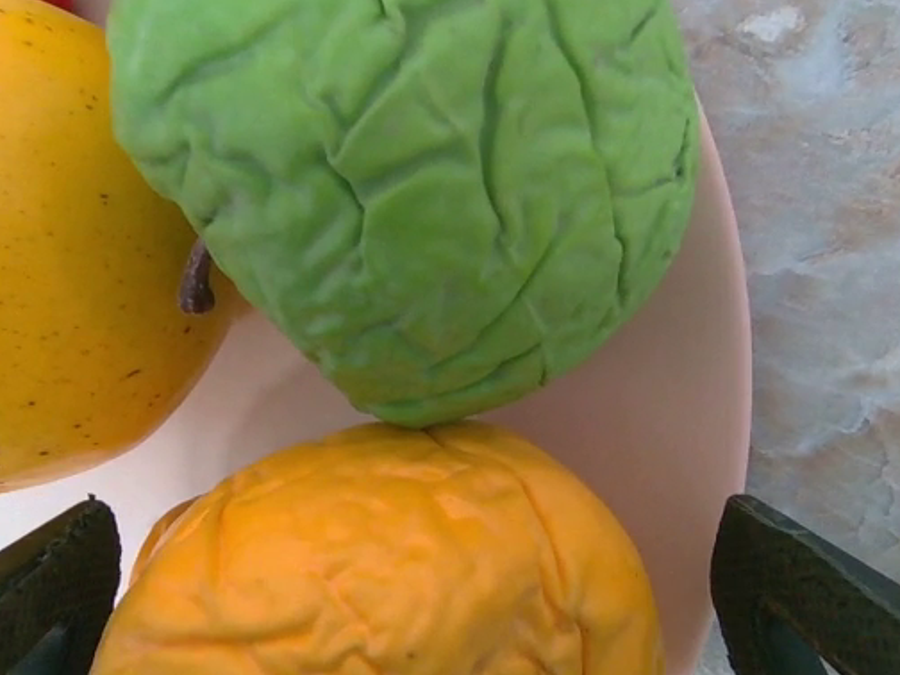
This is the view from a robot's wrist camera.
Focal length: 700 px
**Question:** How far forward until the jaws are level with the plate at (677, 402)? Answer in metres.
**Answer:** 0.017 m.

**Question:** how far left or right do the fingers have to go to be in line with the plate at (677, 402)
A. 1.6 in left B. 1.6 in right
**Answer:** B

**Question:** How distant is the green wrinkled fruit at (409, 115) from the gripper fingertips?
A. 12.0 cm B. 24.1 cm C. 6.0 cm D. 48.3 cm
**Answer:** C

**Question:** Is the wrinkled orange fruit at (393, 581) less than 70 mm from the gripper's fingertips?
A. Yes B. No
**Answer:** A

